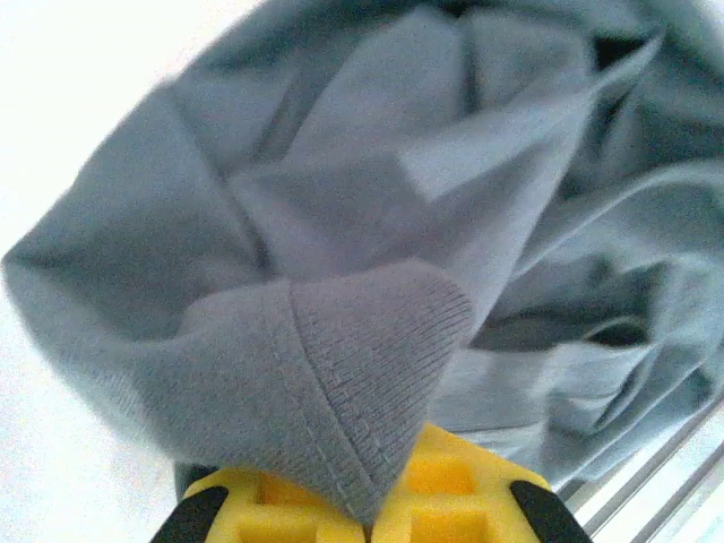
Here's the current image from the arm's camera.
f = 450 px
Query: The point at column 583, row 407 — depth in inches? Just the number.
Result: 7.0
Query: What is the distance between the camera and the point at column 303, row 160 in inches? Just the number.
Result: 5.5
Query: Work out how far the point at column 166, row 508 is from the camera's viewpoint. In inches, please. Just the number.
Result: 6.8
